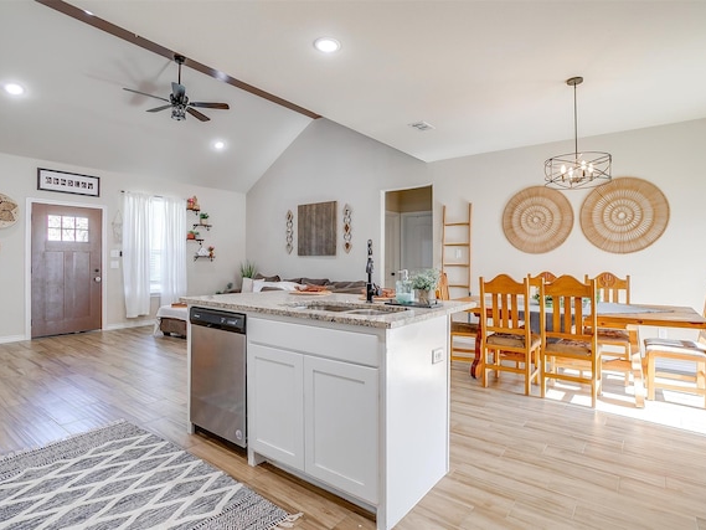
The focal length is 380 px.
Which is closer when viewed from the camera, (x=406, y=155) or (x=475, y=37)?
(x=475, y=37)

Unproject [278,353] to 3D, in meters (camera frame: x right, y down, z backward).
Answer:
(-0.39, 0.47, -2.03)

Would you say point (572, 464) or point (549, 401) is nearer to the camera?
point (572, 464)

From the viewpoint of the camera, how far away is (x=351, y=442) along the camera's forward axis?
175 centimetres

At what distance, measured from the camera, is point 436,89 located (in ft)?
10.4

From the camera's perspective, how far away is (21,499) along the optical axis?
6.37ft

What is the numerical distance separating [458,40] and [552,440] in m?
2.70

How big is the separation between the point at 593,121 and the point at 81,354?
650 cm

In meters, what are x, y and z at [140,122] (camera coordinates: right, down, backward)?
(-3.07, -2.07, -5.65)

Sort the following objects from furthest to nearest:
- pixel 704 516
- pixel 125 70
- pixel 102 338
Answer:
pixel 102 338, pixel 125 70, pixel 704 516

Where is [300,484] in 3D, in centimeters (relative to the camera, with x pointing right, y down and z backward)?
(-27, 117, -204)

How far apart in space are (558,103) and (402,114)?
143 centimetres

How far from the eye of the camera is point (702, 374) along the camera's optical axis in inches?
120

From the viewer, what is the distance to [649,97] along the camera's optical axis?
10.8 feet

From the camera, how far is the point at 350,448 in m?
1.76

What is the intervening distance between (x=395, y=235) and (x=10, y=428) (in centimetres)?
607

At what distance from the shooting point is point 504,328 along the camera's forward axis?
3409mm

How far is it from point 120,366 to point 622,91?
18.4ft

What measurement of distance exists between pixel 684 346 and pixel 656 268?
4.27 feet

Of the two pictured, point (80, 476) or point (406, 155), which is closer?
point (80, 476)

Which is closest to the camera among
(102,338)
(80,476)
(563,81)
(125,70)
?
(80,476)

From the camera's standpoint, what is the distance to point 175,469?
85.9 inches

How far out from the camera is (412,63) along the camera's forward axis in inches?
109
